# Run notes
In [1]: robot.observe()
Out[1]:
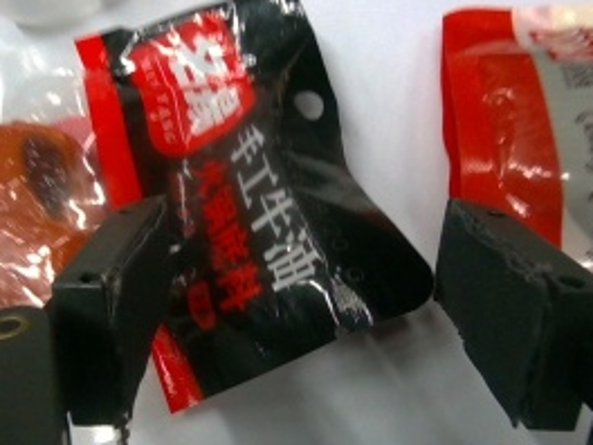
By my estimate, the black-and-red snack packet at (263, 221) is 0.104m from the camera.
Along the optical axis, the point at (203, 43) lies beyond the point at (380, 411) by 0.031m.
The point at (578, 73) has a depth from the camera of 0.121m.
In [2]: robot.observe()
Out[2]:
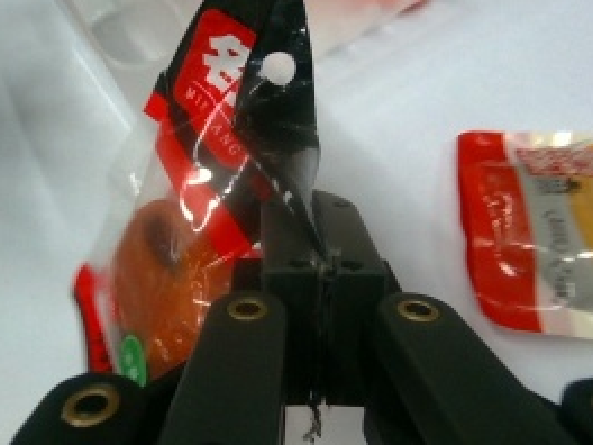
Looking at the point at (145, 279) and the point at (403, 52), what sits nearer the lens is the point at (145, 279).
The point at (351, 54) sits 0.265m from the camera.
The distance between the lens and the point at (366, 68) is 0.259m.
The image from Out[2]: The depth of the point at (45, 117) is 0.256m.
